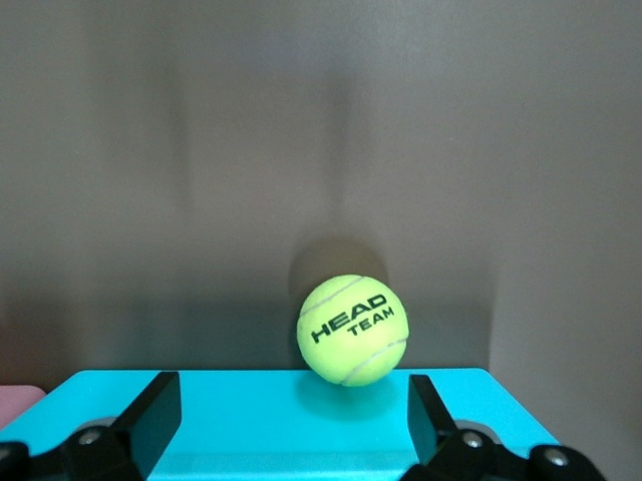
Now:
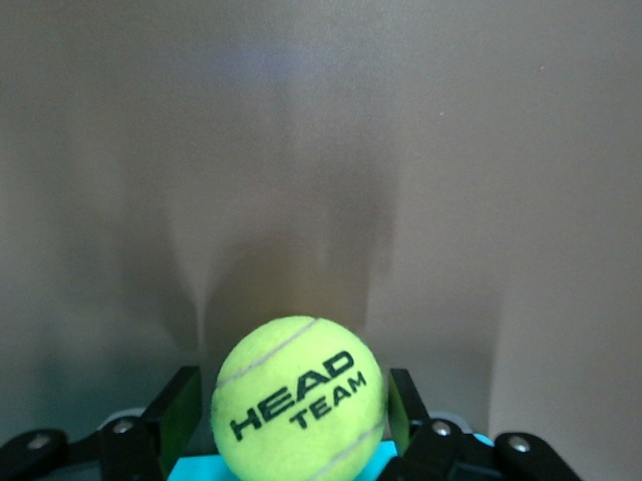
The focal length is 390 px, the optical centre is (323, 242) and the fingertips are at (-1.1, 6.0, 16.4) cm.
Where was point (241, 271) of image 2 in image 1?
[312, 248]
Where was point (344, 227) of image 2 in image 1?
[382, 218]
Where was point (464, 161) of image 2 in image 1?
[468, 171]
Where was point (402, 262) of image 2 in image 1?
[423, 241]
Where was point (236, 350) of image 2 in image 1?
[313, 293]
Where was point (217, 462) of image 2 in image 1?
[295, 372]
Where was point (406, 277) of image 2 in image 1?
[425, 252]
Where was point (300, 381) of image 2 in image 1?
[353, 309]
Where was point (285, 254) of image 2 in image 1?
[341, 236]
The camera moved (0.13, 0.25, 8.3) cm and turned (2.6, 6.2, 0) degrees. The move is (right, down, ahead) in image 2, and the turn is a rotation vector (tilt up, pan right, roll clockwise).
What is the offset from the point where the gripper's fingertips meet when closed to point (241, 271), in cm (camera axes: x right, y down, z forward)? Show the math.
In image 1: (312, 248)
Lens distortion: small
Without the rotation = (312, 248) rotated by (-2.6, -6.2, 0) degrees = (269, 266)
Parallax in x = 269 - 241 = 28 px
Pixels from centre = 269 - 323 = -54 px
Depth = (focal length * move right - pixels from centre * move ahead) / parallax = (390 * 0.13 - (-54) * 8.3) / 28 = (50.7 - (-448.2)) / 28 = 498.9 / 28 = 17.8 cm
Right of the camera = (x - centre x) * depth / focal length = (241 - 323) * 17.8 / 390 = -3.7 cm
Down from the camera = (y - centre y) * depth / focal length = (271 - 242) * 17.8 / 390 = 1.3 cm
From the fingertips = (right, down, depth) - fingertips = (-3.7, 1.3, 17.8) - (-1.1, 6.0, 16.4) = (-2.6, -4.7, 1.4) cm
Would closing now pinch that exact spot? no
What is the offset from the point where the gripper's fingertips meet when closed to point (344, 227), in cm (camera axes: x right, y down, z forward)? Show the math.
In image 1: (382, 218)
Lens distortion: small
Without the rotation = (382, 218) rotated by (-2.6, -6.2, 0) degrees = (339, 236)
Parallax in y = 236 - 227 = 9 px, too small to triangulate
Depth ≈ 17.2 cm
Right of the camera = (x - centre x) * depth / focal length = (344 - 323) * 17.2 / 390 = 0.9 cm
Down from the camera = (y - centre y) * depth / focal length = (227 - 242) * 17.2 / 390 = -0.7 cm
From the fingertips = (right, down, depth) - fingertips = (0.9, -0.7, 17.2) - (-1.1, 6.0, 16.4) = (2.0, -6.7, 0.8) cm
Would closing now pinch that exact spot? no
